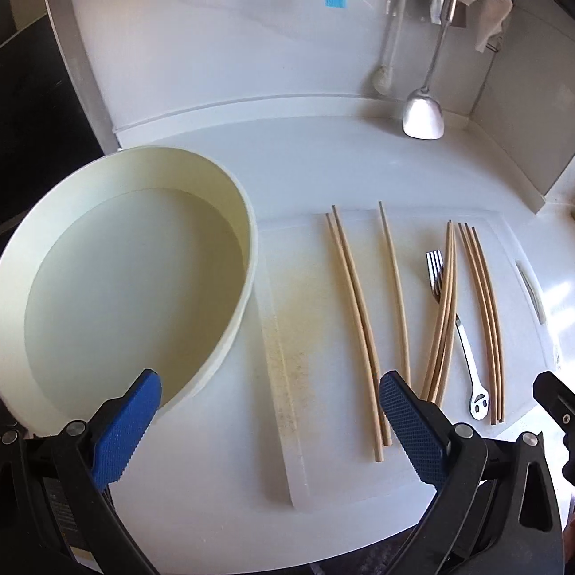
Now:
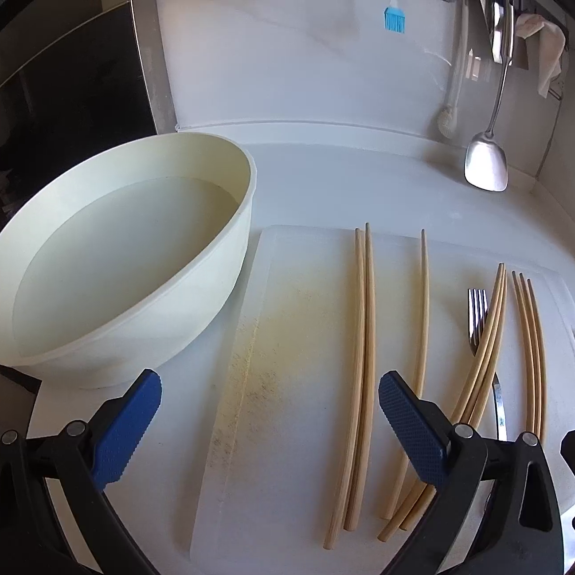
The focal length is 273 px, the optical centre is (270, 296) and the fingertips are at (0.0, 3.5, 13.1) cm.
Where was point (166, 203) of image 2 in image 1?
[142, 222]
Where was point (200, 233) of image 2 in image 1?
[192, 243]
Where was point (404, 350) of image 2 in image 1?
[386, 308]
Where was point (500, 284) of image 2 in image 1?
[450, 240]
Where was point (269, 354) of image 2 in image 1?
[293, 340]
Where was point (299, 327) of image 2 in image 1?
[308, 312]
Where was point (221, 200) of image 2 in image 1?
[197, 207]
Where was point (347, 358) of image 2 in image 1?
[349, 325]
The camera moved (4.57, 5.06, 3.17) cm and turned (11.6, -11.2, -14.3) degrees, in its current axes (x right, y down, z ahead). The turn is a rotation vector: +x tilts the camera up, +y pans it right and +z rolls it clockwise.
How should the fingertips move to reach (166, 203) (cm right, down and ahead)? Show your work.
Match in image 1: (142, 222)
Lens distortion: large, but it has little effect on this depth
Corrected for the turn = (142, 222) rotated by (-11.6, 11.2, 14.3) degrees = (219, 261)
Shift in y = 261 - 203 = 58 px
Pixels from centre = 261 - 296 = -35 px
Depth = (focal length * move down - pixels from centre * move ahead) / shift = (273 * 5.06 - (-35) * 3.17) / 58 = (1381.38 - (-110.95)) / 58 = 1492.33 / 58 = 25.7 cm
Right of the camera ~ -10.9 cm
Down from the camera ~ -9.6 cm
Offset = (right, down, depth) - fingertips = (-10.9, -9.6, 25.7) - (0.0, 3.5, 13.1) = (-10.9, -13.1, 12.6) cm
Would closing now pinch that exact spot? no
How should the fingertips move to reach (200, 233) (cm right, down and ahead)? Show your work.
Match in image 1: (192, 243)
Lens distortion: small
Corrected for the turn = (192, 243) rotated by (-11.6, 11.2, 14.3) degrees = (256, 289)
Shift in x = 256 - 200 = 56 px
Pixels from centre = 256 - 270 = -14 px
Depth = (focal length * move right - pixels from centre * move ahead) / shift = (273 * 4.57 - (-14) * 3.17) / 56 = (1247.61 - (-44.38)) / 56 = 1291.99 / 56 = 23.1 cm
Right of the camera ~ -6.2 cm
Down from the camera ~ -5.5 cm
Offset = (right, down, depth) - fingertips = (-6.2, -5.5, 23.1) - (0.0, 3.5, 13.1) = (-6.2, -9.0, 10.0) cm
Would closing now pinch that exact spot? no
